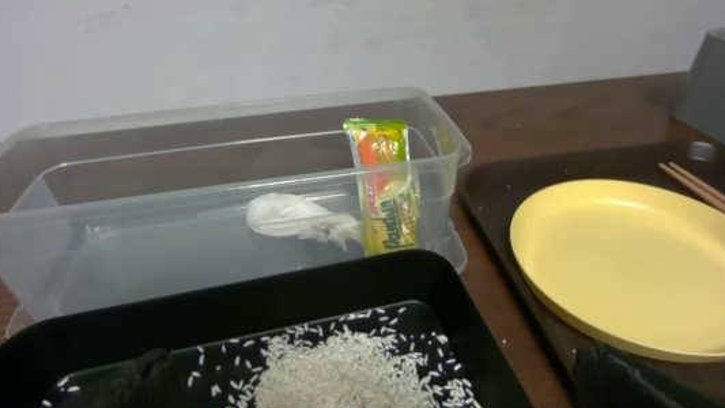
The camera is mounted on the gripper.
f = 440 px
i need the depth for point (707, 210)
Around 34.3 cm.
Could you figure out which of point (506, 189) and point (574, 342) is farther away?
Point (506, 189) is further away.
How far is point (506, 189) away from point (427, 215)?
Close to 14.2 cm.
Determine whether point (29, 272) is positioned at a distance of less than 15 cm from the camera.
nope
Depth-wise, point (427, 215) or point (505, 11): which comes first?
That would be point (427, 215).
